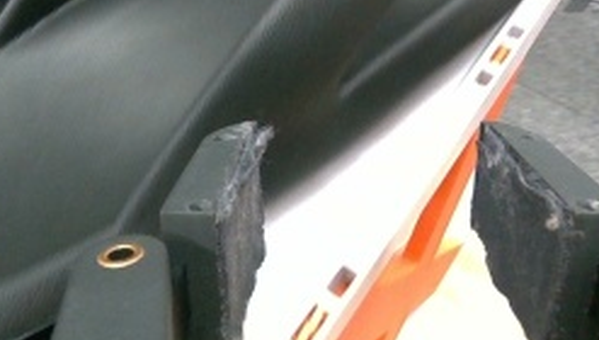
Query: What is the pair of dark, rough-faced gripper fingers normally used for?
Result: Grasping and holding objects
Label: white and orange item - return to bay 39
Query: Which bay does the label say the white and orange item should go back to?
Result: It should go back to bay 39.
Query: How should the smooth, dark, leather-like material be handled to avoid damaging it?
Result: Gently, away from sharp edges
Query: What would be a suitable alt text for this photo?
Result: Two dark gripper fingers on either side of a white and orange object beside creased black material.
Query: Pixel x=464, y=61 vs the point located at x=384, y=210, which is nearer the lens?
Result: the point located at x=384, y=210
